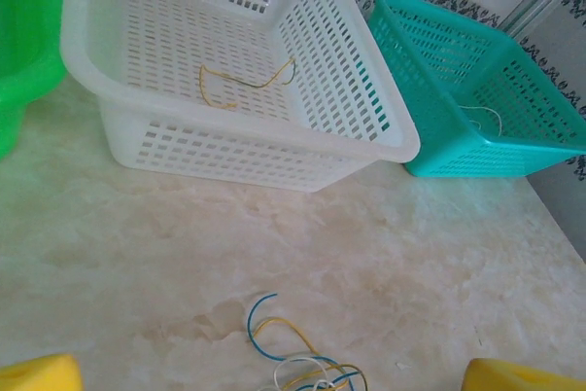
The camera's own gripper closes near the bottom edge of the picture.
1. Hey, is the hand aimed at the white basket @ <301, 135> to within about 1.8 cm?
no
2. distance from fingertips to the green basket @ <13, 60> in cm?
roughly 33.2 cm
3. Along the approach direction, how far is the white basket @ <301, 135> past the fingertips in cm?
roughly 18.2 cm
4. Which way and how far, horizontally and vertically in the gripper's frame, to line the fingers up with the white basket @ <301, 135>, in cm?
right: 1.9 cm and up: 2.2 cm
